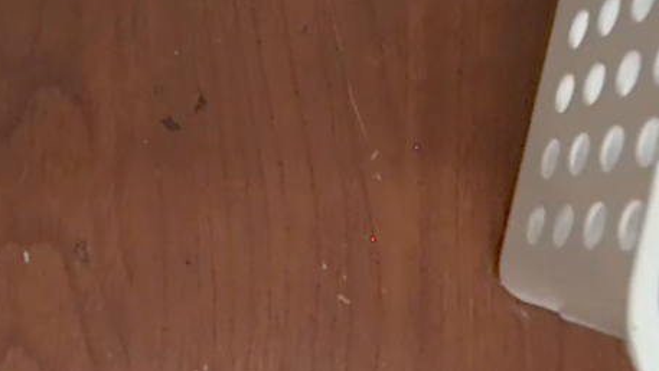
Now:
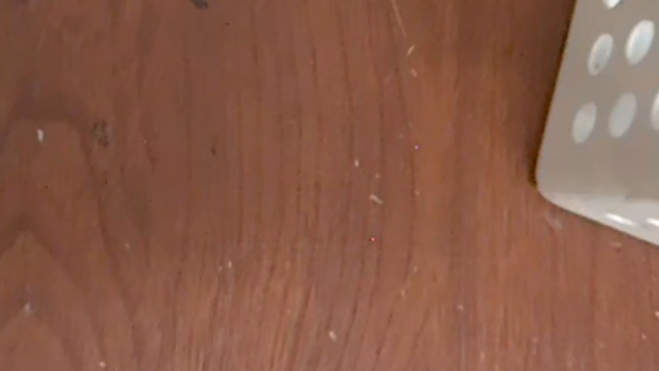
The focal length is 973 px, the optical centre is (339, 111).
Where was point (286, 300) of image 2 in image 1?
out of view
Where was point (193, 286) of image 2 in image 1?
out of view
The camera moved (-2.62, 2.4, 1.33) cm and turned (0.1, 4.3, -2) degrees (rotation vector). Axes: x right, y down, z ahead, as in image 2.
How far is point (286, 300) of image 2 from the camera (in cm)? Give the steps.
In image 1: out of view, so can't triangulate
Depth ≈ 21.4 cm
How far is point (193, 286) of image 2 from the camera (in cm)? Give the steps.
In image 1: out of view, so can't triangulate
Depth ≈ 20.8 cm
